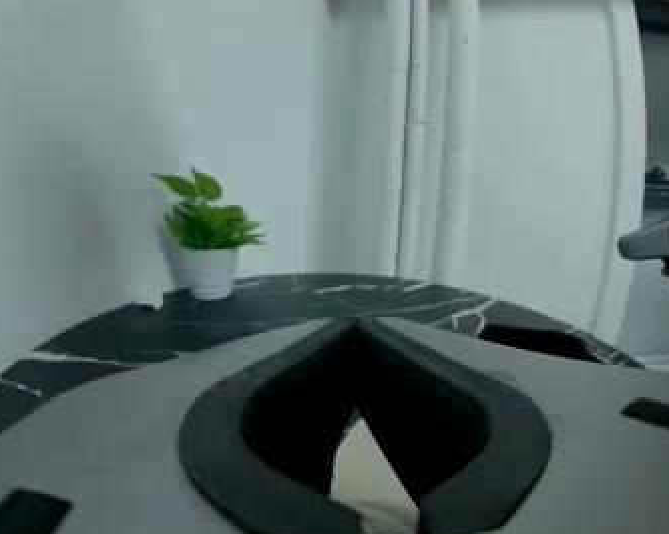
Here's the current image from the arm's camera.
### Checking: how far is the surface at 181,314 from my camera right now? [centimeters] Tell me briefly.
Looking through the camera, the surface at 181,314 is about 48.9 cm away.

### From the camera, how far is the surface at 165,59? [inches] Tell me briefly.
The surface at 165,59 is at a depth of 16.0 in.

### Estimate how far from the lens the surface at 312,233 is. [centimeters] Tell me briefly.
The distance from the camera to the surface at 312,233 is 109.4 cm.

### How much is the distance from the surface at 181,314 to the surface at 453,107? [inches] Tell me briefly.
The surface at 181,314 and the surface at 453,107 sit about 30.3 in from each other.

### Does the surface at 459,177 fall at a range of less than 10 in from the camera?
No.

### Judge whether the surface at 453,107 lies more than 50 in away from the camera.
No.

